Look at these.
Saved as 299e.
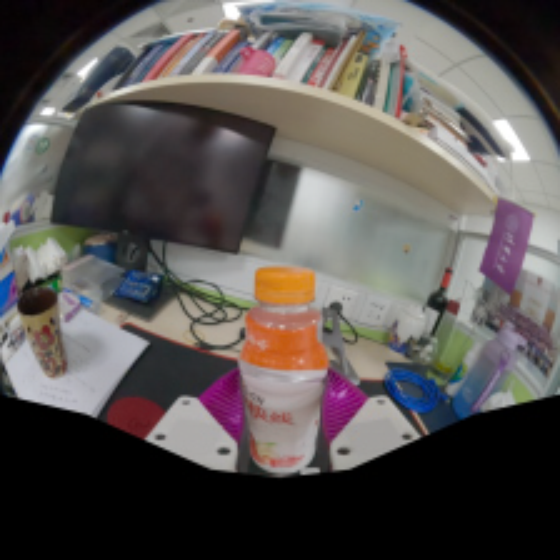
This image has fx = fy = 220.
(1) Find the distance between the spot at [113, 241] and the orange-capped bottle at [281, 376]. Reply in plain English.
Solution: It comes to 0.62 m.
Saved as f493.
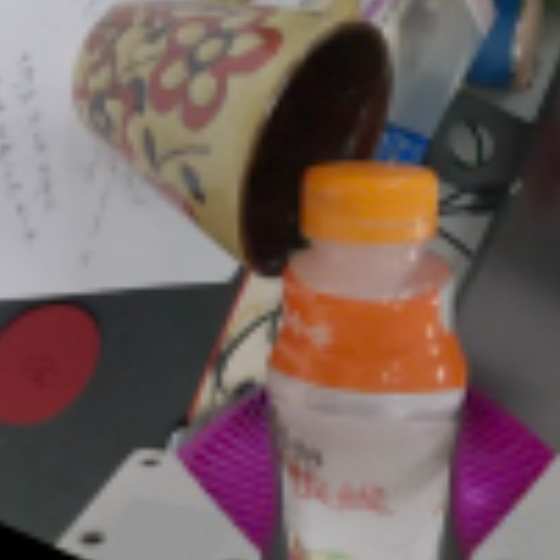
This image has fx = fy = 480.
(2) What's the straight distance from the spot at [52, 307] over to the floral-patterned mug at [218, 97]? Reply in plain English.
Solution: roughly 0.17 m
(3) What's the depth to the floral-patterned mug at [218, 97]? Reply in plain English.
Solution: The depth is 0.12 m.
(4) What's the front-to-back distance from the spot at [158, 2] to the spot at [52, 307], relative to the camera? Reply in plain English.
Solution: 0.08 m farther.
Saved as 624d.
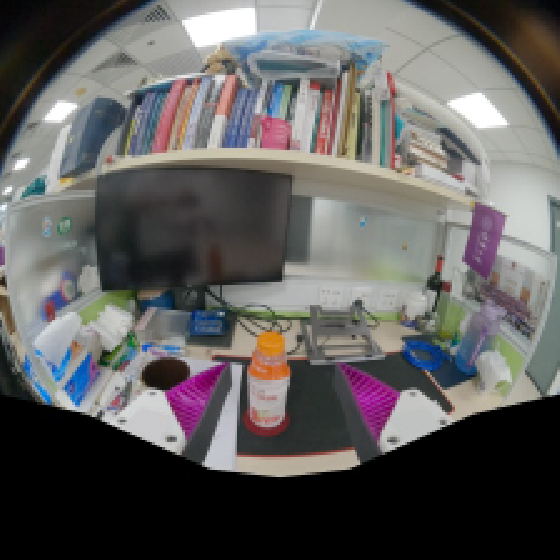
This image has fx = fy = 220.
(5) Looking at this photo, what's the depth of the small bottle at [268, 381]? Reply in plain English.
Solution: Depth: 0.26 m.
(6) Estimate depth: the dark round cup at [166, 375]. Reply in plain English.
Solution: That's 0.33 m.
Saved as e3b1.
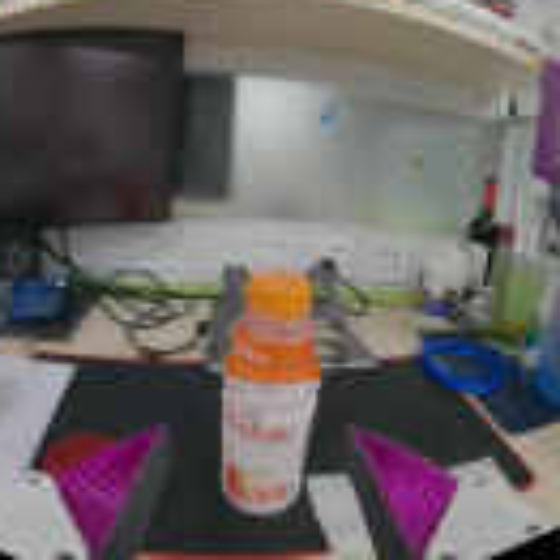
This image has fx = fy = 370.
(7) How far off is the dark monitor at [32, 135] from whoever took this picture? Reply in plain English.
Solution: Estimated at 0.44 m.
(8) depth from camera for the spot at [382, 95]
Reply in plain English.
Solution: Its depth is about 0.62 m.
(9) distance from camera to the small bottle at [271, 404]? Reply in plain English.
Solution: Its depth is about 0.21 m.
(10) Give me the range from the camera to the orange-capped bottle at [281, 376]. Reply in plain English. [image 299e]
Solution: Maybe 0.10 m.
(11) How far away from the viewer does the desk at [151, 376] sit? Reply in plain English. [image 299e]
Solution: It's roughly 0.26 m from the lens.
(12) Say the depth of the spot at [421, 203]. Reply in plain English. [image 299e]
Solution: 0.53 m.
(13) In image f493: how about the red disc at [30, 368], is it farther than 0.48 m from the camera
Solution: no
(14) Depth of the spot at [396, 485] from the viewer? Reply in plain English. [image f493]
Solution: It's roughly 0.11 m from the lens.
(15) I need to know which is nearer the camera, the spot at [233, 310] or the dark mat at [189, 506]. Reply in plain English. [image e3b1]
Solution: The dark mat at [189, 506] sits closer.
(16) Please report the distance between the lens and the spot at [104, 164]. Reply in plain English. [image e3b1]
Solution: Around 0.51 m.
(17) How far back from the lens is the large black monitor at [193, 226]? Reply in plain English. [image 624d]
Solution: I'd estimate 0.52 m.
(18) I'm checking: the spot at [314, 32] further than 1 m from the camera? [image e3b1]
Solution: no
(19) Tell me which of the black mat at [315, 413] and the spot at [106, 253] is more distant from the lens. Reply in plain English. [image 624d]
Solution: The spot at [106, 253] lies farther out.
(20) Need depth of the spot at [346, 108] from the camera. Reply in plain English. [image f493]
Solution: The depth is 0.17 m.
